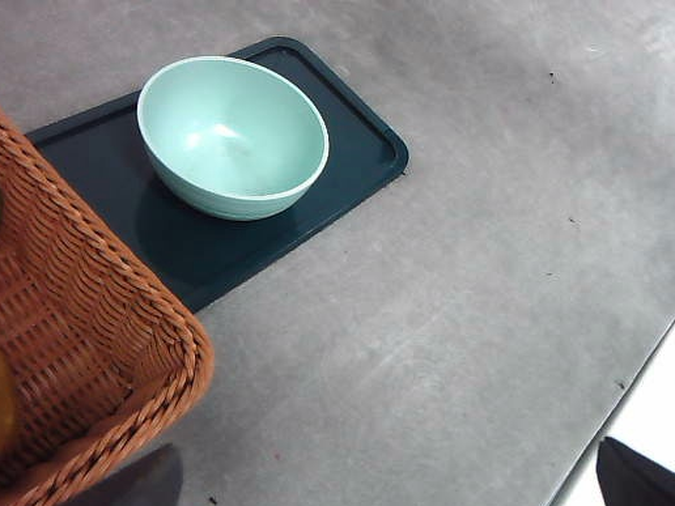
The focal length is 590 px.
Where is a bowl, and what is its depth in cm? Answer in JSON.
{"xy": [234, 137], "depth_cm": 44.4}
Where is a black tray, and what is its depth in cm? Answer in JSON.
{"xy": [200, 254], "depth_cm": 39.6}
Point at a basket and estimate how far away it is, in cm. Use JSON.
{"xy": [110, 358], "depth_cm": 33.9}
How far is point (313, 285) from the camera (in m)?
0.420
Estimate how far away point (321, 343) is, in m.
0.400
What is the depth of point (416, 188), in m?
0.499
